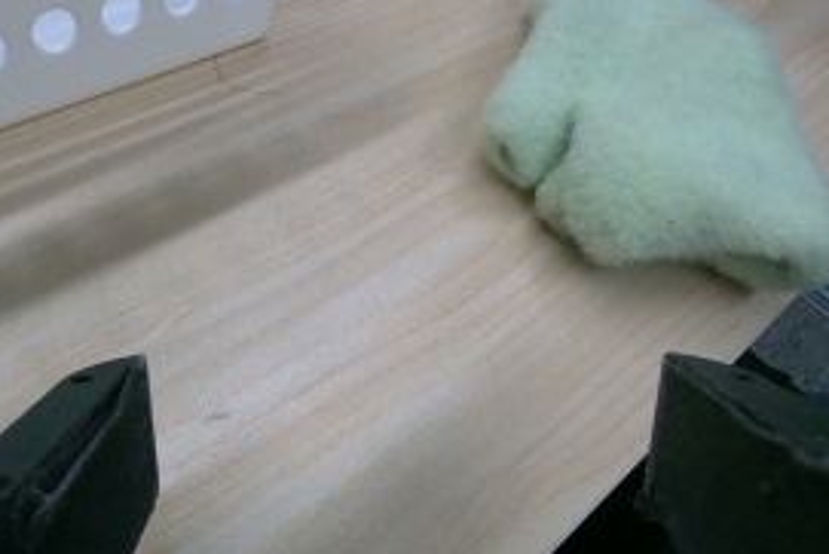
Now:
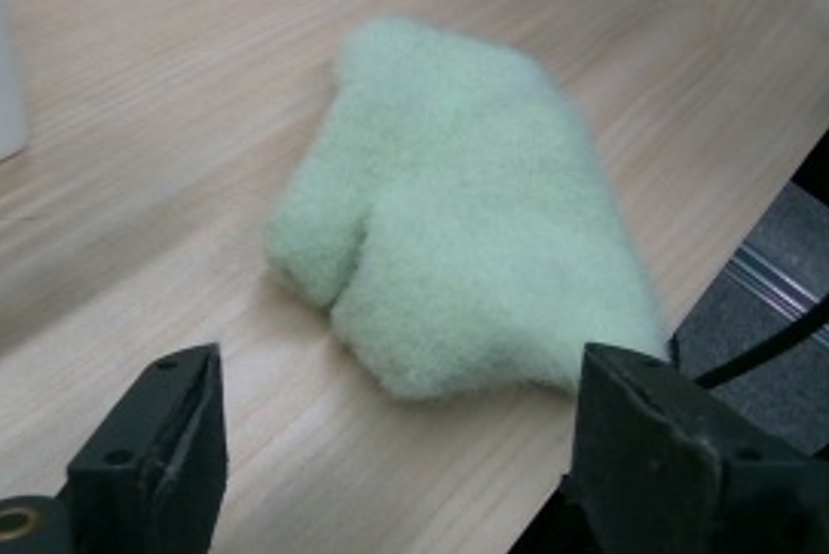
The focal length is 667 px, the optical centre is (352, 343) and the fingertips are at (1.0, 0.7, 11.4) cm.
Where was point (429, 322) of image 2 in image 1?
[643, 190]
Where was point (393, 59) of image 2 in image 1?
out of view
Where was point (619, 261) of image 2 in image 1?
[805, 167]
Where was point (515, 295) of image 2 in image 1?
[721, 173]
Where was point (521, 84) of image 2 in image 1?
[711, 13]
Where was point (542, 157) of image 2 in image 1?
[738, 70]
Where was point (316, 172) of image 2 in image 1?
[531, 69]
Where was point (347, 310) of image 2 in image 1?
[558, 185]
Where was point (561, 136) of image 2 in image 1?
[755, 54]
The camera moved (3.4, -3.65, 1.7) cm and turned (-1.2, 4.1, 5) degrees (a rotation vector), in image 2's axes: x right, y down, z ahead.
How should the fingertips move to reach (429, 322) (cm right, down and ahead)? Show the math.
Match in image 1: (643, 190)
Lens distortion: small
Without the rotation = (643, 190) rotated by (1.2, -4.1, -5) degrees = (575, 157)
Shift in y = 157 - 322 = -165 px
Pixels from centre = 157 - 343 = -186 px
Depth = (focal length * move down - pixels from centre * move ahead) / shift = (667 * (-3.65) - (-186) * 1.7) / (-165) = (-2434.55 - (-316.2)) / (-165) = -2118.35 / (-165) = 12.8 cm
Right of the camera = (x - centre x) * depth / focal length = (429 - 352) * 12.8 / 667 = 1.5 cm
Down from the camera = (y - centre y) * depth / focal length = (322 - 343) * 12.8 / 667 = -0.4 cm
From the fingertips = (right, down, depth) - fingertips = (1.5, -0.4, 12.8) - (1.0, 0.7, 11.4) = (0.5, -1.1, 1.4) cm
If I closed now, would that point be between the fingertips? no
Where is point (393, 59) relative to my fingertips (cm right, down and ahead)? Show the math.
Match in image 1: out of view, so can't triangulate
Depth ~ 16.9 cm
Right of the camera = (x - centre x) * depth / focal length = (393 - 352) * 16.9 / 667 = 1.0 cm
Down from the camera = (y - centre y) * depth / focal length = (59 - 343) * 16.9 / 667 = -7.2 cm
From the fingertips = (right, down, depth) - fingertips = (1.0, -7.2, 16.9) - (1.0, 0.7, 11.4) = (0.0, -7.9, 5.5) cm
If I closed now, would that point be between the fingertips? no
